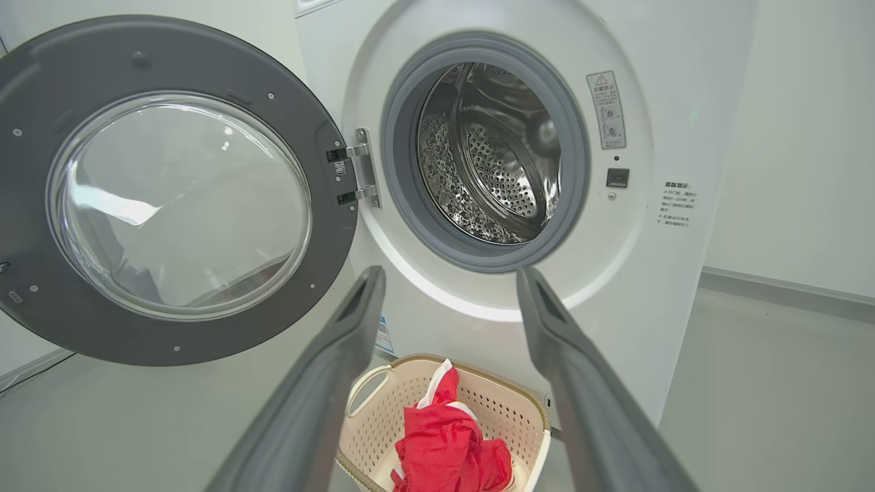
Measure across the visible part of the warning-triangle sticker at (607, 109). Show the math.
Actual span ≈ 7.9 cm
Edges: (599, 72), (616, 148)
Span in pixels = √((616 - 599)² + (148 - 72)²) = 78 px
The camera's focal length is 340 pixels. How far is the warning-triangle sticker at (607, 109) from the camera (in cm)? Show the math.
Depth = focal length × actual span / span in pixels = 340 × 7.9 / 78 = 34.4 cm
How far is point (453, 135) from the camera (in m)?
0.818
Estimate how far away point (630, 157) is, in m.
0.347
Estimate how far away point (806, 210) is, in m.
0.698
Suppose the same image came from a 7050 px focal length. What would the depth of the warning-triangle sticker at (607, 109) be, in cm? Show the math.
Depth = focal length × actual span / span in pixels = 7050 × 7.9 / 78 = 714.0 cm
